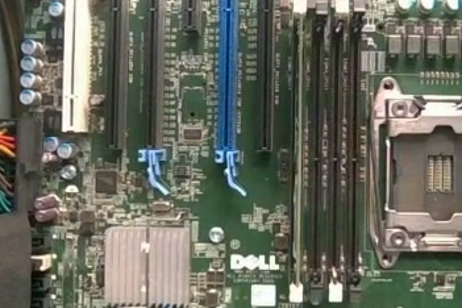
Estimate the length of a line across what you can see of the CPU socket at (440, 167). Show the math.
Physical size ~ 8.5 cm
Edges: (440, 95), (440, 252)
Size in pixels = 252 - 95 = 157 px
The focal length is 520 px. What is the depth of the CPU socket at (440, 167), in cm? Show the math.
Distance from the camera = focal length * physical size / size in pixels = 520 * 8.5 / 157 = 28.2 cm
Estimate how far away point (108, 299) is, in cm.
27.6
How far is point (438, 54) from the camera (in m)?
0.283
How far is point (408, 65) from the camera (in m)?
0.286
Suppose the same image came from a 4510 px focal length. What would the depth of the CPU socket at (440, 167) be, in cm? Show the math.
Distance from the camera = focal length * physical size / size in pixels = 4510 * 8.5 / 157 = 244.2 cm
